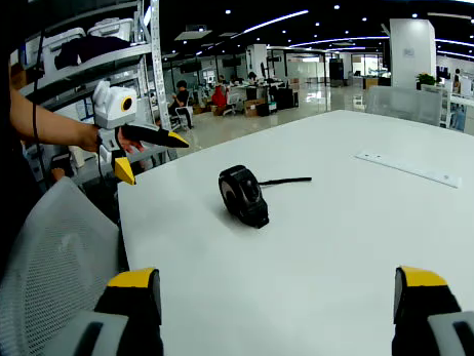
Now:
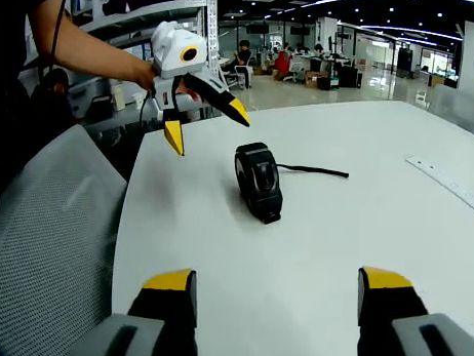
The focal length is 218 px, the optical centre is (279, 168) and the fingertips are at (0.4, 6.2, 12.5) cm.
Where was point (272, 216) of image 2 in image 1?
[264, 220]
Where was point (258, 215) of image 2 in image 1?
[249, 223]
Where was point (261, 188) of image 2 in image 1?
[249, 199]
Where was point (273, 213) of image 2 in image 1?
[264, 218]
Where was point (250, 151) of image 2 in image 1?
[234, 172]
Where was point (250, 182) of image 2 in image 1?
[240, 196]
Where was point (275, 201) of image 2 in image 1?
[262, 208]
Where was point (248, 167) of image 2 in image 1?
[236, 185]
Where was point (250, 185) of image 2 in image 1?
[240, 199]
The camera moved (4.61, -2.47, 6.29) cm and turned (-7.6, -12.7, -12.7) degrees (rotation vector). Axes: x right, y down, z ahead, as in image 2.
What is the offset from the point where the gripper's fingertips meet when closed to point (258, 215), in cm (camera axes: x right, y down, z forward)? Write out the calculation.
In image 1: (249, 223)
Lens distortion: small
Without the rotation = (249, 223) rotated by (7.6, 12.7, 12.7) degrees = (290, 190)
Disparity in x = 290 - 258 = 32 px
Pixels from centre = 290 - 279 = 11 px
Depth = (focal length * move right - pixels from centre * move ahead) / disparity = (218 * 4.61 - 11 * 6.29) / 32 = (1004.98 - 69.19) / 32 = 935.79 / 32 = 29.2 cm
Right of the camera ~ -3.0 cm
Down from the camera ~ 6.4 cm
Offset = (right, down, depth) - fingertips = (-3.0, 6.4, 29.2) - (0.4, 6.2, 12.5) = (-3.4, 0.2, 16.7) cm
Is that point where the fingertips would close? no
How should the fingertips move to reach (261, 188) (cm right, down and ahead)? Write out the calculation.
In image 1: (249, 199)
Lens distortion: small
Without the rotation = (249, 199) rotated by (7.6, 12.7, 12.7) degrees = (294, 168)
Disparity in x = 294 - 261 = 33 px
Pixels from centre = 294 - 279 = 15 px
Depth = (focal length * move right - pixels from centre * move ahead) / disparity = (218 * 4.61 - 15 * 6.29) / 33 = (1004.98 - 94.35) / 33 = 910.63 / 33 = 27.6 cm
Right of the camera = (x - centre x) * depth / focal length = (261 - 279) * 27.6 / 218 = -2.3 cm
Down from the camera = (y - centre y) * depth / focal length = (188 - 168) * 27.6 / 218 = 2.5 cm
Offset = (right, down, depth) - fingertips = (-2.3, 2.5, 27.6) - (0.4, 6.2, 12.5) = (-2.7, -3.7, 15.1) cm
Is that point where the fingertips would close? no
